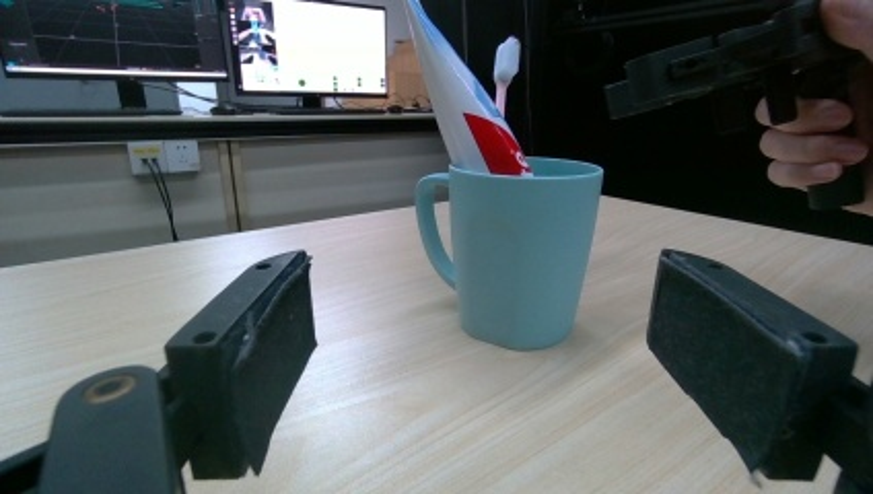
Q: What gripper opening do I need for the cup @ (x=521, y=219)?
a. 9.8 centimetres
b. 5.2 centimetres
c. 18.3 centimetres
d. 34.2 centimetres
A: a
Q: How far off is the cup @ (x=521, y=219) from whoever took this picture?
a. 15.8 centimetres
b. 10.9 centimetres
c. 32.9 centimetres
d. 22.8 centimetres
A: d
